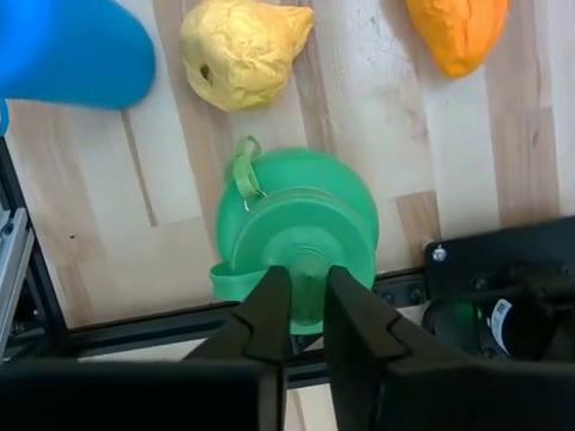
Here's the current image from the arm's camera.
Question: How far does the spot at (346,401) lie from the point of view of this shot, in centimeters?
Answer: 7.8 centimeters from the camera.

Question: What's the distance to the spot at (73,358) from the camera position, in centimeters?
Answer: That's 32.1 centimeters.

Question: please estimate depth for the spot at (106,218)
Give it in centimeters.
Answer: Looks like 31.0 centimeters.

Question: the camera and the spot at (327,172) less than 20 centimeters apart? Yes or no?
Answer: Yes

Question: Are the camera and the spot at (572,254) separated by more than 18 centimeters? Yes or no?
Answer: Yes

